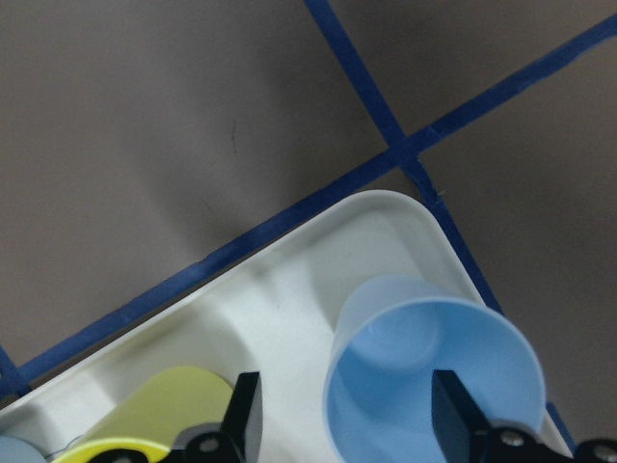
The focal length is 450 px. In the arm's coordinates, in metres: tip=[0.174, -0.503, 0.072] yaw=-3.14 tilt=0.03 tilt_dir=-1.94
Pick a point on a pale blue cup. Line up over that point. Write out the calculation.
Pale blue cup: pixel (390, 371)
Spot straight below the gripper: (336, 340)
Error right in the image ≈ 0.028 m
Error up in the image ≈ -0.018 m
Image right, in the arm's axes = (cos(yaw), sin(yaw)) = (cos(-3.14), sin(-3.14)) = (-1.000, -0.002)
Image up, in the arm's axes = (-sin(yaw), cos(yaw)) = (0.002, -1.000)
Move = error right × image right + error up × image up = 0.028 × (-1.000, -0.002) + (-0.018) × (0.002, -1.000) = (-0.028, 0.018) m
New position = tip + move = (0.174, -0.503) + (-0.028, 0.018) = (0.146, -0.485) m
Length of the move = √((-0.028)² + 0.018²) = 0.033 m
Lined up before moving (within 0.02 m)? 0.033 ≥ 0.02, so no
